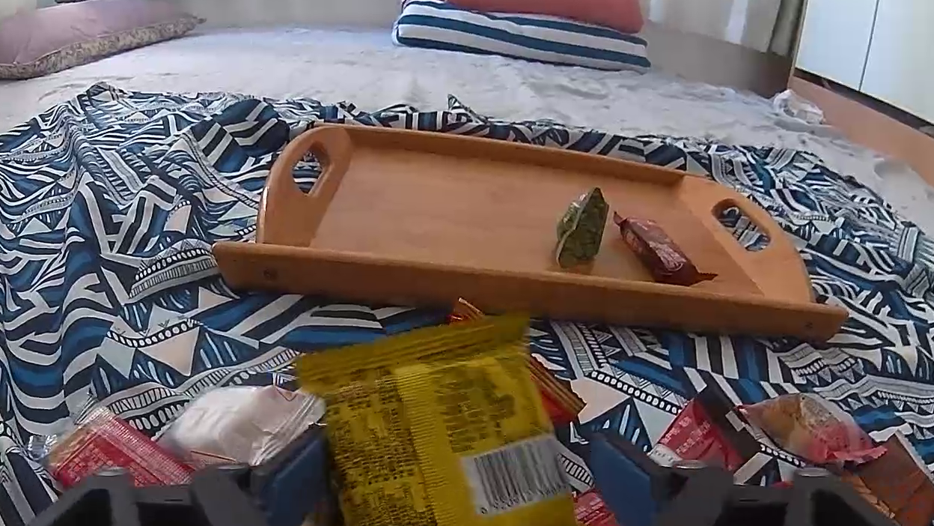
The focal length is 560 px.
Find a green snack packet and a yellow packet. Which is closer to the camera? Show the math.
Green snack packet: pixel (580, 229), depth ~ 33.1 cm
Yellow packet: pixel (455, 493), depth ~ 14.7 cm
Comparison: 14.7 < 33.1
Closer to the camera: yellow packet
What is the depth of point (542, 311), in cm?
29.6
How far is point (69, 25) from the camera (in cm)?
100.5
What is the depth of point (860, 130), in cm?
118.5
